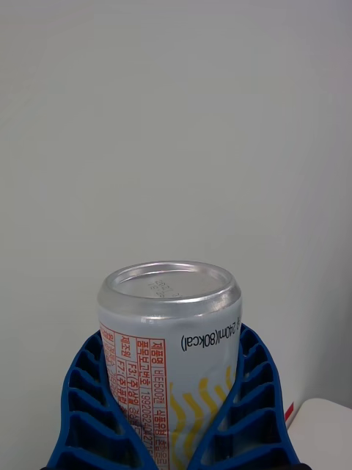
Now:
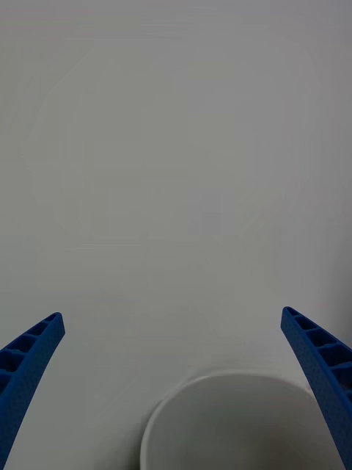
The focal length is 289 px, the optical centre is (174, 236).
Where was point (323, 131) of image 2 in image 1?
[300, 114]
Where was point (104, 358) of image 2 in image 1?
out of view
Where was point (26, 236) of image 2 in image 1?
out of view
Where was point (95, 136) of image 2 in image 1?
out of view
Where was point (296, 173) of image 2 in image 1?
[265, 164]
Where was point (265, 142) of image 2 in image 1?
[221, 116]
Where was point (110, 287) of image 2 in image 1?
out of view
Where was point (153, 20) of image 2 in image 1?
out of view
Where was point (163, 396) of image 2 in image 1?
out of view
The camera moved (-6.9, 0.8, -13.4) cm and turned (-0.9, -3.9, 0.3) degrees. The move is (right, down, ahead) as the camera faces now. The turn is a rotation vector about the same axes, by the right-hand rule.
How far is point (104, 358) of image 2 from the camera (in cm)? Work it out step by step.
In image 1: out of view, so can't triangulate
Depth ≈ 29.5 cm
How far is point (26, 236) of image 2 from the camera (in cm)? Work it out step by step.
In image 1: out of view, so can't triangulate
Depth ≈ 23.9 cm
